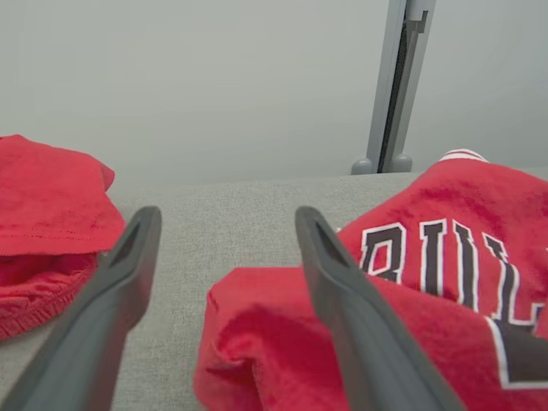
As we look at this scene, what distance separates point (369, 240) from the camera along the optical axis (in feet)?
0.643

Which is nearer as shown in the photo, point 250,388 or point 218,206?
point 250,388

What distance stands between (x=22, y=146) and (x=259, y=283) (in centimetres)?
19.2

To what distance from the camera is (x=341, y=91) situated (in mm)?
636

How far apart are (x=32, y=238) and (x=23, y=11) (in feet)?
1.592

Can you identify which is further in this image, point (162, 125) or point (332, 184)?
point (162, 125)

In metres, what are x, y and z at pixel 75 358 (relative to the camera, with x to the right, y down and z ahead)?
(-0.034, 0.027, 0.059)

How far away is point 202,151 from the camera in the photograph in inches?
25.78

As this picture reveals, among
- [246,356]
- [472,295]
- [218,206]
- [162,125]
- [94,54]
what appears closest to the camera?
[246,356]

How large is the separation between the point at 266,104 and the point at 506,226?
48.2 centimetres

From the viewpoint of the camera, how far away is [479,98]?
26.94 inches

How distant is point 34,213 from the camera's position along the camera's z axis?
210 millimetres

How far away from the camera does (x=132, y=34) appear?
535 millimetres

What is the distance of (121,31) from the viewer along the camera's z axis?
0.530m

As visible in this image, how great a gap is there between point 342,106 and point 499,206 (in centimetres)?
48.0

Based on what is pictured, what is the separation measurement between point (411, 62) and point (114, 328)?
2.254 ft

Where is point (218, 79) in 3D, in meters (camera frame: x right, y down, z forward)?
(-0.093, -0.212, 0.592)

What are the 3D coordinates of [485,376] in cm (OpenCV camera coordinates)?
(7.6, 6.2, 13.8)

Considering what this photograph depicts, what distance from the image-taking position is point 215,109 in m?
0.618

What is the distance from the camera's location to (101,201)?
0.809 feet

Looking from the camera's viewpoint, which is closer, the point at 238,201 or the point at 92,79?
the point at 238,201

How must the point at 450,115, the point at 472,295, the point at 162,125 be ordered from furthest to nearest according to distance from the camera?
the point at 450,115
the point at 162,125
the point at 472,295

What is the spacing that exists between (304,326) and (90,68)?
575 mm
